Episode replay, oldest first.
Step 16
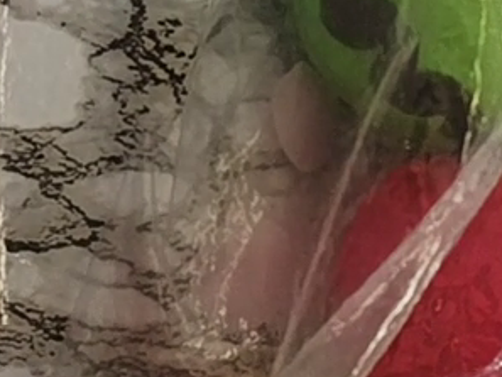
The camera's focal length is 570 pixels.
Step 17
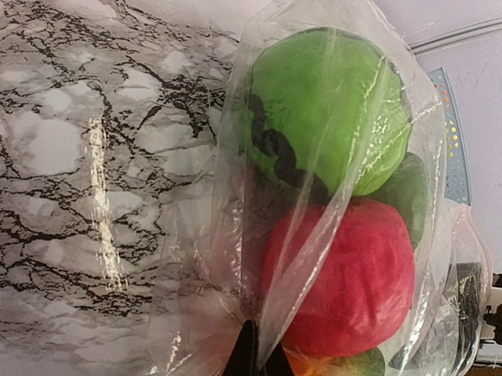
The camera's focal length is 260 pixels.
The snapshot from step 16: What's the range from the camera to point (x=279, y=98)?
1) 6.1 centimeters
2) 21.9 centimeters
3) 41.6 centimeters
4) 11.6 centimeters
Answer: 4)
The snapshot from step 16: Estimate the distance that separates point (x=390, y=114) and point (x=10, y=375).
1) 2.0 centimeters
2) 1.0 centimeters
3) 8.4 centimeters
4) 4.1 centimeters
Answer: 3)
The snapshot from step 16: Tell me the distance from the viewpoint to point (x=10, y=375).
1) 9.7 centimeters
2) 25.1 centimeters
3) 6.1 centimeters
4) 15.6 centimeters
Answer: 1)
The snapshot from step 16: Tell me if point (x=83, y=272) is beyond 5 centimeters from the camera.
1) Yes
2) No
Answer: 1)
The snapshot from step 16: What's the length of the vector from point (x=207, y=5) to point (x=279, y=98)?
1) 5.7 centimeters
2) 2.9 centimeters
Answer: 2)
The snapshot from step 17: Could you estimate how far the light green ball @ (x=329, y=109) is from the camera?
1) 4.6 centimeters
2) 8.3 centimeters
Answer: 2)
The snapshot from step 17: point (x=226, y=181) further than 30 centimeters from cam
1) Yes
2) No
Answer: 2)
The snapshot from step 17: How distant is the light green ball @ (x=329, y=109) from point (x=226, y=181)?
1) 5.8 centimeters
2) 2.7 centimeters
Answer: 1)
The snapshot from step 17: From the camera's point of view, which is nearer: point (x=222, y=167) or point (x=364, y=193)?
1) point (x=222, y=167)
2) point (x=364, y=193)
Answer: 2)
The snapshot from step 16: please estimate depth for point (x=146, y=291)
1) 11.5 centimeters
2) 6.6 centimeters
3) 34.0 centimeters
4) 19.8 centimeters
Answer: 1)
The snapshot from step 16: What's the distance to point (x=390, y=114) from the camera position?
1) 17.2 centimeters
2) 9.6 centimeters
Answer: 2)
